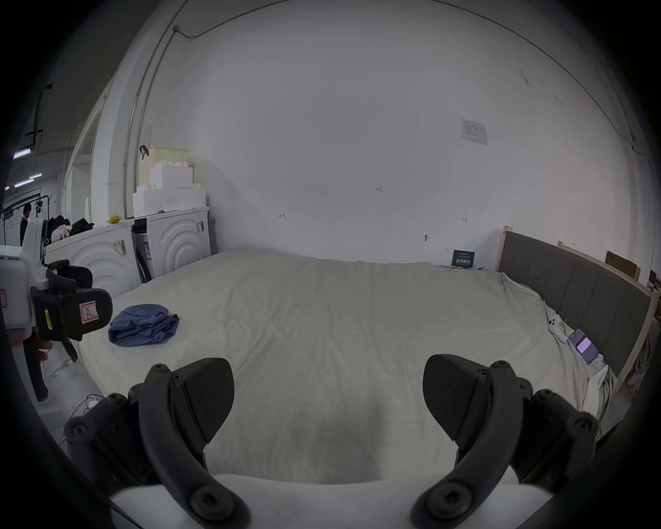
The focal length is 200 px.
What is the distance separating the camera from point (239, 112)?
3.673 feet

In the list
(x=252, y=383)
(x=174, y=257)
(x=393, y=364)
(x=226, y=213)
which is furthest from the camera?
(x=226, y=213)

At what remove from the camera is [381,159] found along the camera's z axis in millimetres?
1097

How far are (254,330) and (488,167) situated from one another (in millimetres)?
1623

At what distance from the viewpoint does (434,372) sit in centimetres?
8.4

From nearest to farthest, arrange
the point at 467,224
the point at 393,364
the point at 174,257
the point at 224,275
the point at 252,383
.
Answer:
the point at 252,383
the point at 393,364
the point at 224,275
the point at 174,257
the point at 467,224

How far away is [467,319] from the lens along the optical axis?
22.40 inches

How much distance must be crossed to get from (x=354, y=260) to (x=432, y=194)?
2.258ft

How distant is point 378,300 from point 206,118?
1.941m

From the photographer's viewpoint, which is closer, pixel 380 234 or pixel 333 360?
pixel 333 360

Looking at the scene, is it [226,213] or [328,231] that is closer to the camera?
[328,231]

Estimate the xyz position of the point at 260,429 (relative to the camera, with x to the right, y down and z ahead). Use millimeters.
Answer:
(-125, 290, 251)

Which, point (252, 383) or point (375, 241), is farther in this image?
point (375, 241)

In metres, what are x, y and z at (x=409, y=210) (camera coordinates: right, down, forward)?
(0.507, -0.346, 1.163)

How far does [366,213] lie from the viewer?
1.217 meters

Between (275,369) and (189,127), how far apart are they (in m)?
2.086

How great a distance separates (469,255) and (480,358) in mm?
1001

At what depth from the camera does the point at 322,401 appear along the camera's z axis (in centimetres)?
32.4

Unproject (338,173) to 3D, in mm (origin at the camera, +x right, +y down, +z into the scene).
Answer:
(50, -589, 1170)

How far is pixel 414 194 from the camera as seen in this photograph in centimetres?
112.7

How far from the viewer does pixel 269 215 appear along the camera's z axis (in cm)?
133.2

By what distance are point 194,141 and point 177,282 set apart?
1380 millimetres

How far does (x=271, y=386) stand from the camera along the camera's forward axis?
0.348 metres
